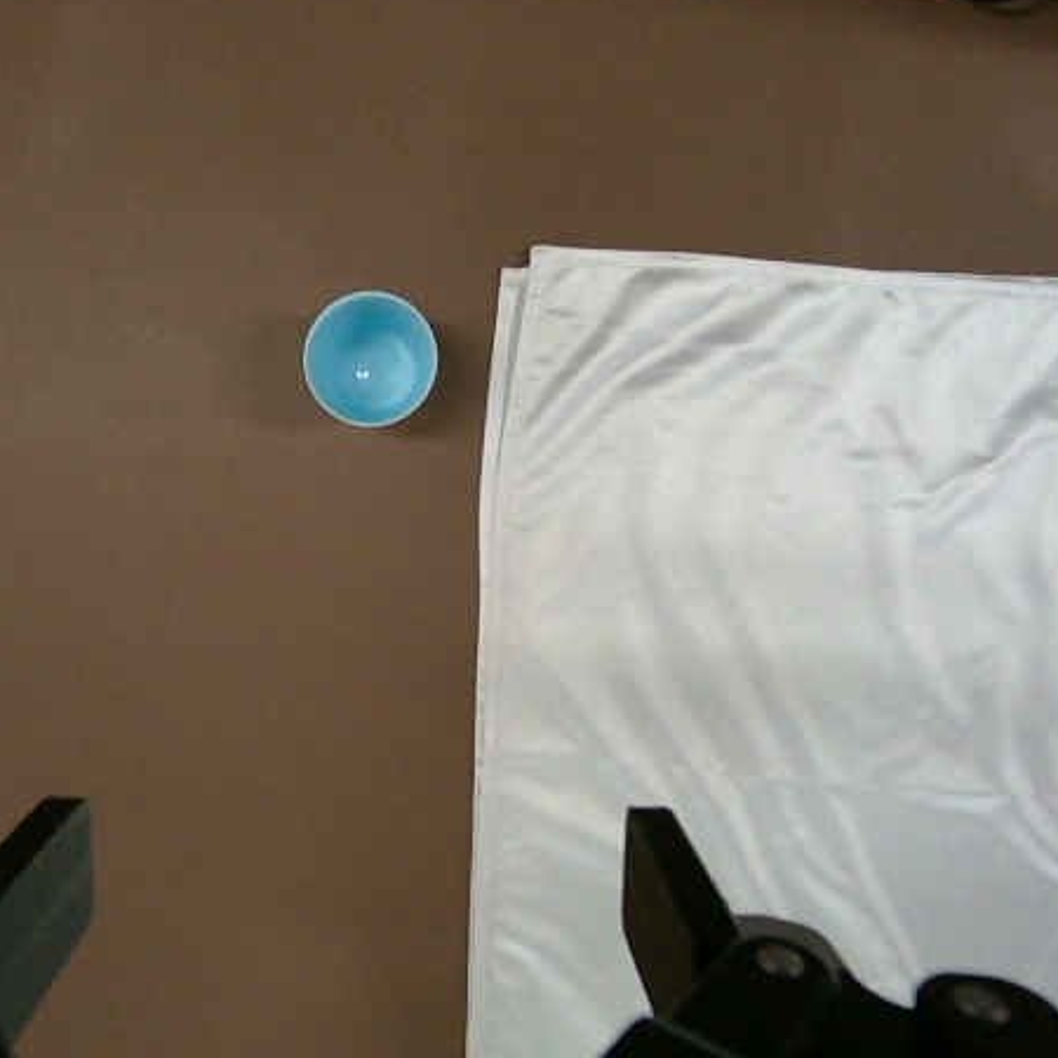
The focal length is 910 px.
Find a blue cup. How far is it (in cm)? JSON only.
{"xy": [370, 346], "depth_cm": 59.5}
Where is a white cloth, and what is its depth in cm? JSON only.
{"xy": [824, 523], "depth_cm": 60.8}
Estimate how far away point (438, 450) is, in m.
0.608
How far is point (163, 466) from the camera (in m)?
0.609
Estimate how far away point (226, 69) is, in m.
0.597
